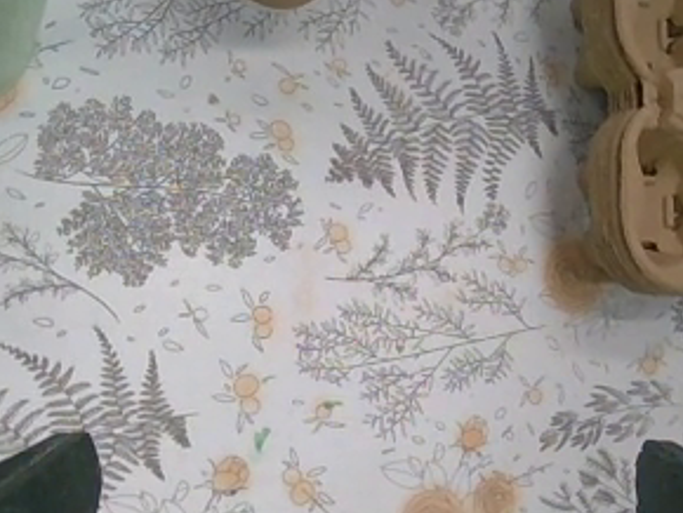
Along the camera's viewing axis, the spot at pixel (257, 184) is 48 cm out.
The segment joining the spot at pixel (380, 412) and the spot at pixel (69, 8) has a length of 25 cm.
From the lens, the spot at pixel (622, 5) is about 51 cm away.
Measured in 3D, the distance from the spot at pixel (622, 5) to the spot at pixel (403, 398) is 24 cm.
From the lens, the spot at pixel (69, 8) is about 45 cm away.
